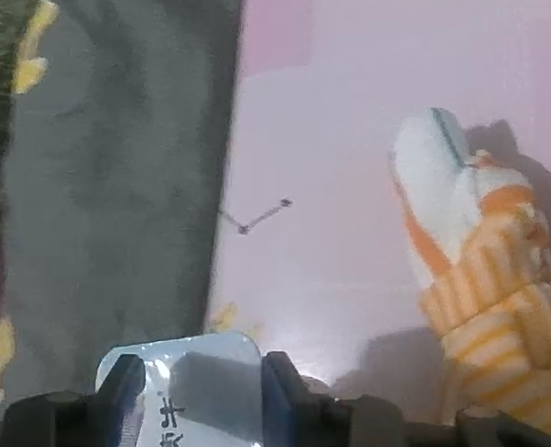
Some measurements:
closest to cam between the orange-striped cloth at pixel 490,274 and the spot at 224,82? orange-striped cloth at pixel 490,274
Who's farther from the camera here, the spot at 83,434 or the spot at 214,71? spot at 214,71
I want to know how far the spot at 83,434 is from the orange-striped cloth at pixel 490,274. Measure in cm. 12.3
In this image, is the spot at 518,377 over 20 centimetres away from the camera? No.
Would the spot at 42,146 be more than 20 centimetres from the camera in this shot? Yes.
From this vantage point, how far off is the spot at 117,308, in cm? 30.0
